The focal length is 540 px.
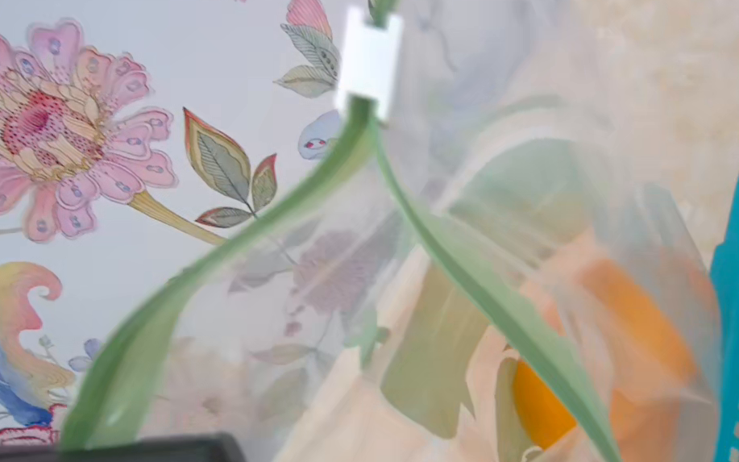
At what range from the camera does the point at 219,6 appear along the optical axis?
1.589 feet

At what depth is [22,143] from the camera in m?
0.462

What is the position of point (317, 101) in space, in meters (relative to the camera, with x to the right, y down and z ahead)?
(-0.040, -0.107, 0.538)

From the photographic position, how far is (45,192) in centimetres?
47.6

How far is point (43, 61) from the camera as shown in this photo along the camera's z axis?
0.452 m

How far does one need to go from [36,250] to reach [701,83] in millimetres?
523

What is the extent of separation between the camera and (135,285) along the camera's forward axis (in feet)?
1.714

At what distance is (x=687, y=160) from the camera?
0.361 meters

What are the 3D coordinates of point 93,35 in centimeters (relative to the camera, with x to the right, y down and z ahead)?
(-18.7, -12.4, 45.8)

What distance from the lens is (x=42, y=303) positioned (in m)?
0.498

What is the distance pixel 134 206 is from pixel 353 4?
247 millimetres

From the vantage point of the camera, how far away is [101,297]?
20.24 inches

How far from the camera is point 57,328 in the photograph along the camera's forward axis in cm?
50.8

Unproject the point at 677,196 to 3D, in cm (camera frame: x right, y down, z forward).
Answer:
(22.0, -2.5, 35.5)
